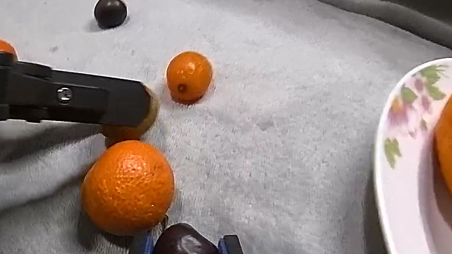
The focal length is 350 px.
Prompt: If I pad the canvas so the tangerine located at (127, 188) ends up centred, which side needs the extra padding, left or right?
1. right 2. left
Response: 2.

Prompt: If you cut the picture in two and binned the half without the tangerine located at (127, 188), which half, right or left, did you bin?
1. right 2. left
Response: 1.

